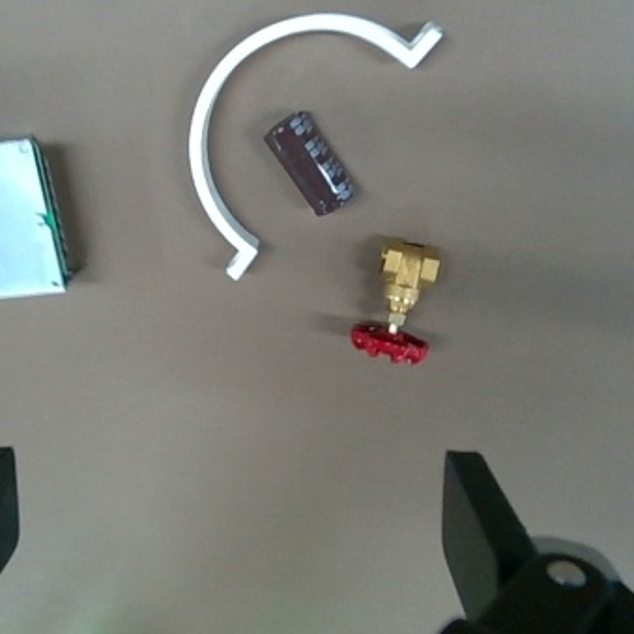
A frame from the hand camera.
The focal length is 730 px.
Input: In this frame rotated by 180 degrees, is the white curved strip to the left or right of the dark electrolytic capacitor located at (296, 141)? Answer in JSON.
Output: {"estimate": "left"}
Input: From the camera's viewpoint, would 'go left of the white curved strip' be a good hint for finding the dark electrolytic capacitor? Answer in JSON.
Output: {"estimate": "yes"}
